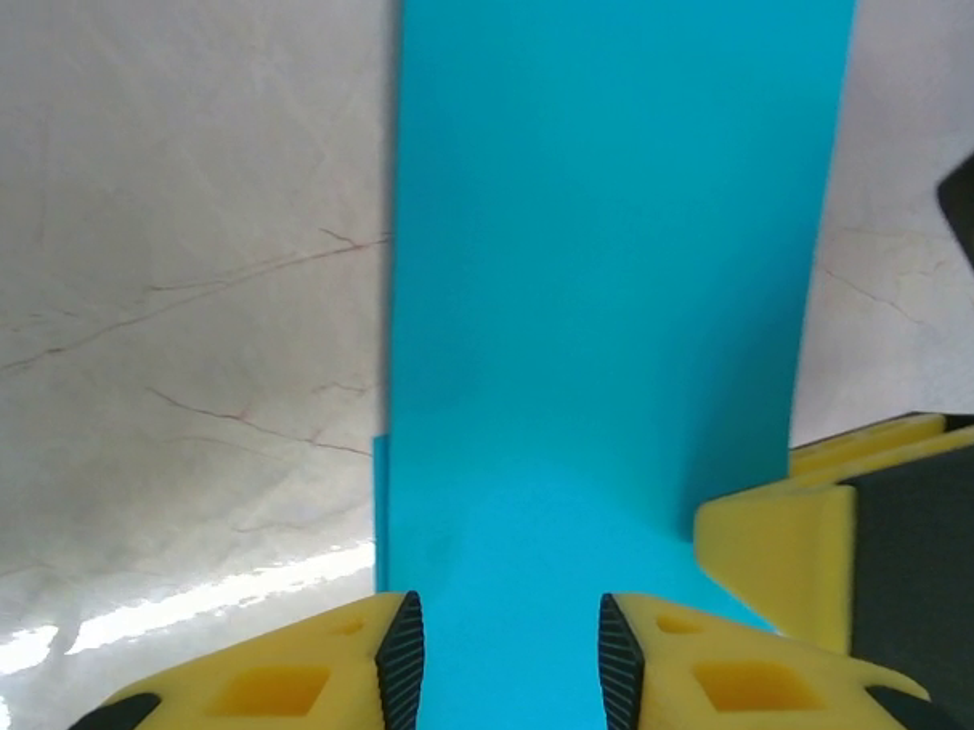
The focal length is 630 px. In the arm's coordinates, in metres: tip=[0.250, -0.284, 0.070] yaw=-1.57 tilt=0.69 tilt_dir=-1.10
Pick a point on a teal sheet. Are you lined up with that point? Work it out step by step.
Teal sheet: at (612, 175)
Going straight down, the gripper lands at: (361, 521)
Offset right in the picture ≈ 0.057 m
Offset up in the picture ≈ 0.075 m
Picture right, in the arm's axes = (cos(yaw), sin(yaw)) = (cos(-1.57), sin(-1.57)) = (0.001, -1.000)
Picture up, in the arm's axes = (-sin(yaw), cos(yaw)) = (1.000, 0.001)
Move = offset right · picture right + offset up · picture up = 0.057 · (0.001, -1.000) + 0.075 · (1.000, 0.001) = (0.075, -0.057) m
Target = tip + move = (0.250, -0.284) + (0.075, -0.057) = (0.325, -0.341) m
Distance to move = √(0.075² + (-0.057)²) = 0.094 m
Lined up (within 0.02 m)? 0.094 ≥ 0.02, so no
